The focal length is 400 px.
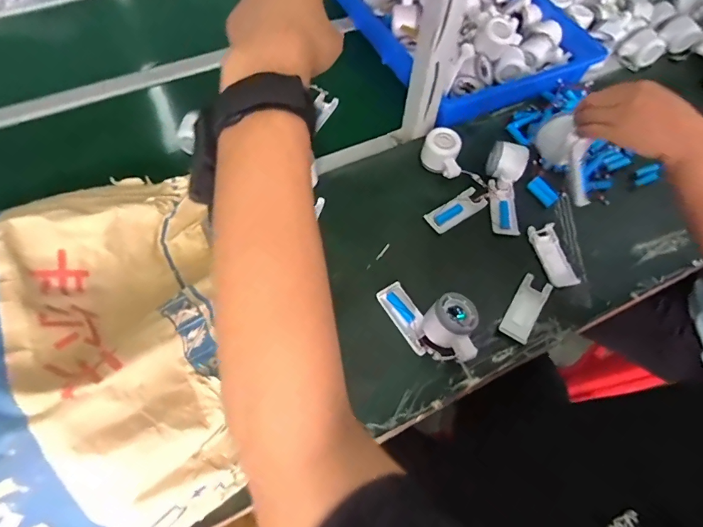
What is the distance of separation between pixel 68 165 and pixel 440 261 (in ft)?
2.60

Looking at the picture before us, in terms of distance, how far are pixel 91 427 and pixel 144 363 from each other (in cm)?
6.5

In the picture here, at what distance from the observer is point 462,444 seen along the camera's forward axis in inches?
25.39

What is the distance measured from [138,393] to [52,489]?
0.08 metres

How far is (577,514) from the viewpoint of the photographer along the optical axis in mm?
593

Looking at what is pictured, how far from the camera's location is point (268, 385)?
0.650 ft

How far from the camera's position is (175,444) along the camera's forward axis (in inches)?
13.53

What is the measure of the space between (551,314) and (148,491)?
532 mm

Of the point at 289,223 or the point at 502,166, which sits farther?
the point at 502,166

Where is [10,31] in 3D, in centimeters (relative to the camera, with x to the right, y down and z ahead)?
(-71.9, -48.8, 84.0)

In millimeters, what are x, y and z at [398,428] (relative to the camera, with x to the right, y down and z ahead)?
(59, 208, 504)

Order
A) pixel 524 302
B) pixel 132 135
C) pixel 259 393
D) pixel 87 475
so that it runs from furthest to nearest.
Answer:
pixel 132 135
pixel 524 302
pixel 87 475
pixel 259 393

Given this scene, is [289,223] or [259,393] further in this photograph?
[289,223]

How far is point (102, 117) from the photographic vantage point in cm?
81.4

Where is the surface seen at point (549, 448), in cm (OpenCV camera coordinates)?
(31.9, 29.9, 64.3)

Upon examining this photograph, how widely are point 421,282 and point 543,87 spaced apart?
439 millimetres

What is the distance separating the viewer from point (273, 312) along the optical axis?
219 millimetres

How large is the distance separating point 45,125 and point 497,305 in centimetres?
89.3

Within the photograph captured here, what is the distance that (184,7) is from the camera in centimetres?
81.3

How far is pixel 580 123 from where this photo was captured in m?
0.52

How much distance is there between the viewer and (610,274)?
0.63 m

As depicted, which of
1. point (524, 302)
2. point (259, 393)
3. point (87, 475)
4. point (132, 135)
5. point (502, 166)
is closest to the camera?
point (259, 393)

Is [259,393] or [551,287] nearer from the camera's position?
[259,393]
